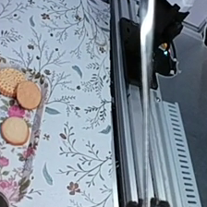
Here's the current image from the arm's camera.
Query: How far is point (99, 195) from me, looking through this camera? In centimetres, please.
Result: 41.7 cm
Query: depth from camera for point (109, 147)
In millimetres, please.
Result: 476 mm
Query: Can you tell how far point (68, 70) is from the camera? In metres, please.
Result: 0.534 m
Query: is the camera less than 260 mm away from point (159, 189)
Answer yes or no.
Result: No
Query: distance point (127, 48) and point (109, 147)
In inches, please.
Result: 9.5 in
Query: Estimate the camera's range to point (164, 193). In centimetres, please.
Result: 46.5 cm
